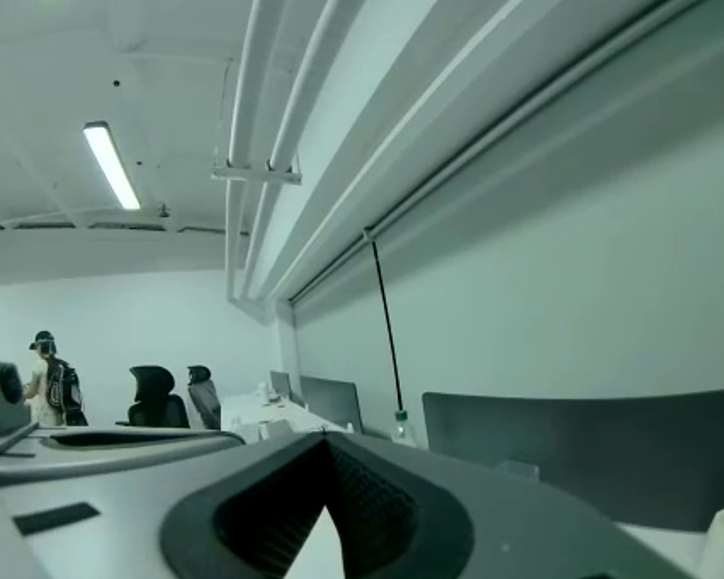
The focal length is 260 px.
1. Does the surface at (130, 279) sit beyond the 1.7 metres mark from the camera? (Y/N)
Y
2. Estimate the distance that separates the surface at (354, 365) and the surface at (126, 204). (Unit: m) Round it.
2.8
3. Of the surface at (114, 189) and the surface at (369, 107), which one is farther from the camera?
surface at (114, 189)
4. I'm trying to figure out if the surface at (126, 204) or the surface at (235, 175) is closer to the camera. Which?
surface at (235, 175)
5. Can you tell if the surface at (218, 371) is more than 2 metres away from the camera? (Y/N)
Y
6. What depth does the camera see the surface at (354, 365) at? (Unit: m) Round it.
1.7
